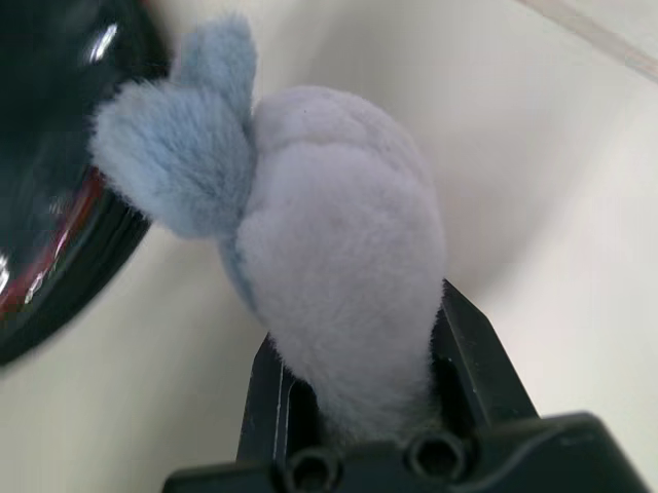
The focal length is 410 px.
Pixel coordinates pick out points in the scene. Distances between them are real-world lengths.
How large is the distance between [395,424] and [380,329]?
1.8cm

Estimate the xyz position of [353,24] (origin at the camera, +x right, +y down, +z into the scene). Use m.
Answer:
(0.010, -0.079, 0.143)

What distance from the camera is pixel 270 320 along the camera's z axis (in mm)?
60

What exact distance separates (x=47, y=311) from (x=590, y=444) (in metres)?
0.142

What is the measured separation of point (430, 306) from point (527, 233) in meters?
0.086

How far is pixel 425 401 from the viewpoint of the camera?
65mm

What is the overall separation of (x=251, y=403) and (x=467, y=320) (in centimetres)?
3.8

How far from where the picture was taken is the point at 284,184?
58mm

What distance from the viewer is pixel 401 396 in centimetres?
6.3

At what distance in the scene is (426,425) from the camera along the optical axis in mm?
65

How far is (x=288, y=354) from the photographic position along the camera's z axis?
61 mm

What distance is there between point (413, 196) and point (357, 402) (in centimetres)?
3.3

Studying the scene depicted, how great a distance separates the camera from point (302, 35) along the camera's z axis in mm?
141

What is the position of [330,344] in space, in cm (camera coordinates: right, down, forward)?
(0.1, 1.4, 5.7)

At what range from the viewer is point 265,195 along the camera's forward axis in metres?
0.059

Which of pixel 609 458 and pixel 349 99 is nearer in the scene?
pixel 609 458

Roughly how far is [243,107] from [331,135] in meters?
0.015

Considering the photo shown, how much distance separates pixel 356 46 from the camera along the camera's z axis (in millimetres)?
142

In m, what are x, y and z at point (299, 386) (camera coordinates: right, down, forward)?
(-0.004, 0.023, 0.065)
